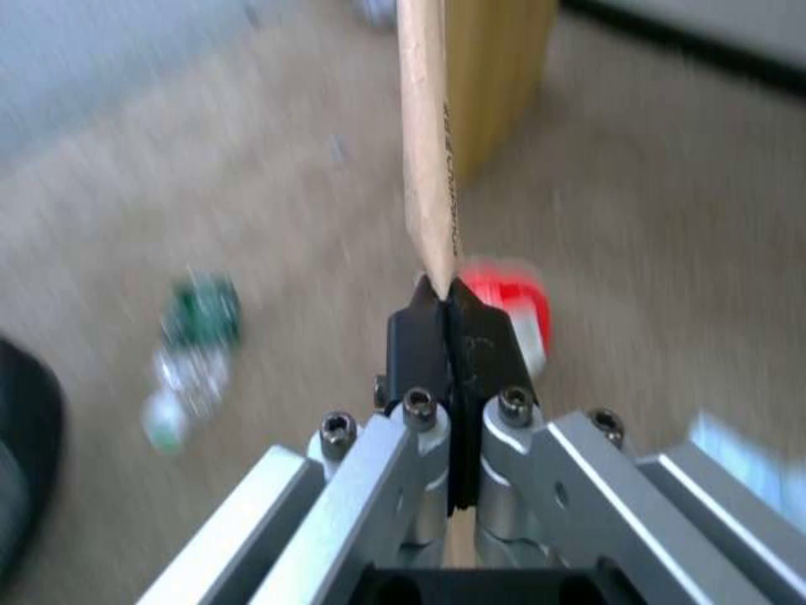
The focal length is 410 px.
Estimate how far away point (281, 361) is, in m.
0.458
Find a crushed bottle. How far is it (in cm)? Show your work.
Pixel: (202, 313)
Edges: (153, 355), (230, 373)
Apparent span = sqrt((230 - 153)^2 + (373 - 355)^2) = 79 px
True span ≈ 9.3 cm
Depth = focal length * true span / apparent span = 410 * 9.3 / 79 = 48.3 cm
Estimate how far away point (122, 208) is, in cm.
57.7
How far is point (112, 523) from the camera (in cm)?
36.9
